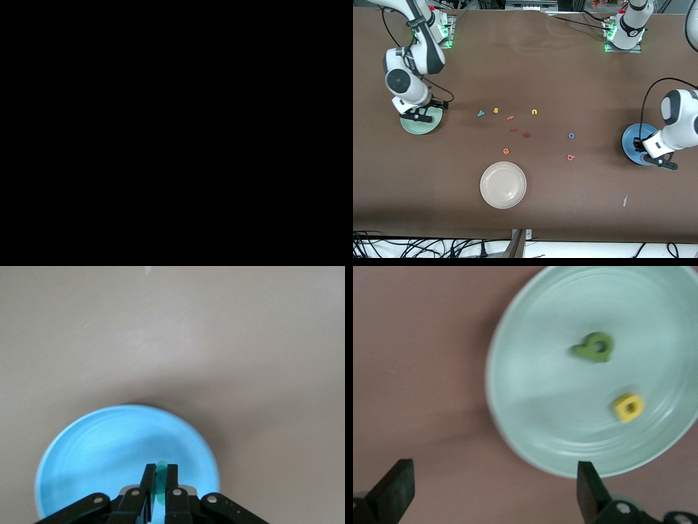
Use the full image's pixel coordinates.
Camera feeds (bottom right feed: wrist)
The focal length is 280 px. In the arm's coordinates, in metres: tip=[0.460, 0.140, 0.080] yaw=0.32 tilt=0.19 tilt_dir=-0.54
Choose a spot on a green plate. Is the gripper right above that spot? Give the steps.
Green plate: pixel (522, 430)
Going straight down, the gripper lands at: (490, 408)
Error right in the picture ≈ 0.027 m
Error up in the picture ≈ -0.018 m
Picture right, in the arm's axes = (cos(yaw), sin(yaw)) = (cos(0.32), sin(0.32)) = (0.949, 0.315)
Picture up, in the arm's axes = (-sin(yaw), cos(yaw)) = (-0.315, 0.949)
Move = error right × picture right + error up × picture up = 0.027 × (0.949, 0.315) + (-0.018) × (-0.315, 0.949) = (0.031, -0.009) m
Target = tip + move = (0.460, 0.140) + (0.031, -0.009) = (0.491, 0.131) m
Distance to move = √(0.031² + (-0.009)²) = 0.032 m
Lined up (within 0.02 m)? 0.032 ≥ 0.02, so no
